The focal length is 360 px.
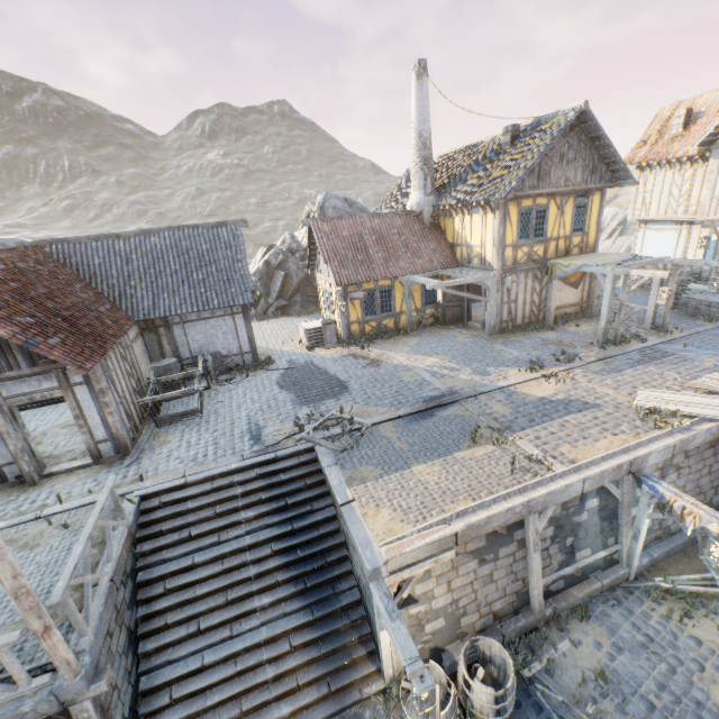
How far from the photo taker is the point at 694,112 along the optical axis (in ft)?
61.6

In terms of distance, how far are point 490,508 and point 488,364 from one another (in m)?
7.49

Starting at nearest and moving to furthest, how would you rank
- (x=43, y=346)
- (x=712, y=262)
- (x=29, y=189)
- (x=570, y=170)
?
(x=43, y=346), (x=712, y=262), (x=570, y=170), (x=29, y=189)

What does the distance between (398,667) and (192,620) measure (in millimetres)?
4360

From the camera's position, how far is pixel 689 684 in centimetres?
698

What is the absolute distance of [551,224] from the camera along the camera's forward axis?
15875 millimetres

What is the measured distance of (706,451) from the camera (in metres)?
9.45

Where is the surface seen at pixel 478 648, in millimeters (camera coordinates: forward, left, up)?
(7336, -2419, -5903)

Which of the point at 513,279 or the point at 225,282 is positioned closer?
the point at 225,282

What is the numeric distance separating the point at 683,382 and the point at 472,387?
6318mm

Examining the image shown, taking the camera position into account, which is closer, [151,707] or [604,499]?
[151,707]

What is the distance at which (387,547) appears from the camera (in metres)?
6.67

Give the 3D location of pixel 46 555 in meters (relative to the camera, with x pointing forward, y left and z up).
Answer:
(7.27, 6.33, -3.96)

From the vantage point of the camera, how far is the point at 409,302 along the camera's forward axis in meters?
17.8

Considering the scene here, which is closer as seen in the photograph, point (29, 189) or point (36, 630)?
point (36, 630)

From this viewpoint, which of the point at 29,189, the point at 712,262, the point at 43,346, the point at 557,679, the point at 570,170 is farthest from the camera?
the point at 29,189

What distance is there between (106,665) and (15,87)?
392ft

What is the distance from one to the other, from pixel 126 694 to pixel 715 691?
10917 millimetres

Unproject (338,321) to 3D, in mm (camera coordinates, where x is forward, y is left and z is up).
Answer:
(17594, 1017, 1842)

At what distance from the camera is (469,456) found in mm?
8906

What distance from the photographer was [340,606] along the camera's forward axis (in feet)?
26.0

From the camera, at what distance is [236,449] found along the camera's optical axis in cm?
1010

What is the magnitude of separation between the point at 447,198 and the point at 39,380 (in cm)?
1698
